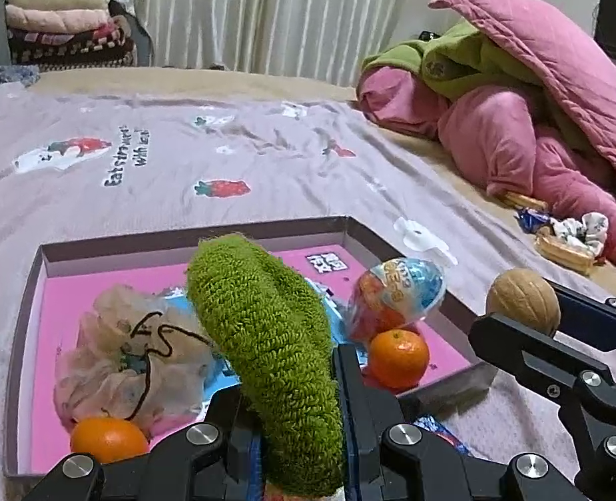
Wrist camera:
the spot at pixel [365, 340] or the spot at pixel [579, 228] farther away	The spot at pixel [579, 228].
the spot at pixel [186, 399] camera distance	21 centimeters.
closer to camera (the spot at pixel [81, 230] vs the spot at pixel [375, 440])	The spot at pixel [375, 440].
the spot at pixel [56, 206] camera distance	40 centimeters.
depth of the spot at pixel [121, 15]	183 centimeters.
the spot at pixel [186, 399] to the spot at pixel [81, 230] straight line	26 centimeters.
